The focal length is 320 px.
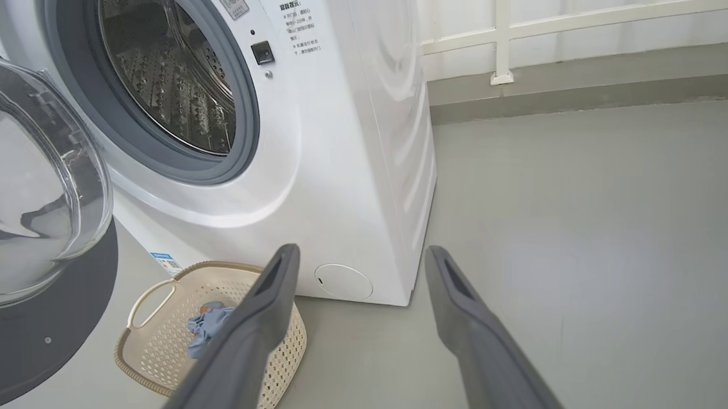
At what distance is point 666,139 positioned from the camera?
2.430 feet

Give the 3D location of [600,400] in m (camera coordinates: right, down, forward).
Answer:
(0.293, 0.243, 0.395)

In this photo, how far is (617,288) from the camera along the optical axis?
1.641 feet

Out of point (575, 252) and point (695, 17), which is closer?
point (575, 252)

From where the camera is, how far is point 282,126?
15.12 inches

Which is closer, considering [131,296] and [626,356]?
[626,356]

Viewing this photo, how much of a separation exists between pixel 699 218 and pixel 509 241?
32.2 cm

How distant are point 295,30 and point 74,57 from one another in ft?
1.21

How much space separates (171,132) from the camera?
540 millimetres

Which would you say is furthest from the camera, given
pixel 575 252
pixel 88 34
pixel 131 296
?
pixel 131 296

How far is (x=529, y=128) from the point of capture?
3.046 ft

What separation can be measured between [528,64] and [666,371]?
0.99m

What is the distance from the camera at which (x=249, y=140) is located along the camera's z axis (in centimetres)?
41.0

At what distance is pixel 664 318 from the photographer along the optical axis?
447 millimetres

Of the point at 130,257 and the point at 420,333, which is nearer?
the point at 420,333

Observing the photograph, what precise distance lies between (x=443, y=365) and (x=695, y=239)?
0.47 m

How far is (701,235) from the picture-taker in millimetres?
529

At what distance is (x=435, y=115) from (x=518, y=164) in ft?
1.10

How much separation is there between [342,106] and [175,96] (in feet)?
1.33

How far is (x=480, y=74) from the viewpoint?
1087 mm

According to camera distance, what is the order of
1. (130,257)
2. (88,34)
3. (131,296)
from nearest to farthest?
(88,34), (131,296), (130,257)

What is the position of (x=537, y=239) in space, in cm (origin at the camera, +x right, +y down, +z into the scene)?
(32.7, 6.6, 61.4)

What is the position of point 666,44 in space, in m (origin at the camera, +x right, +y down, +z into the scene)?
(0.910, -0.482, 0.938)
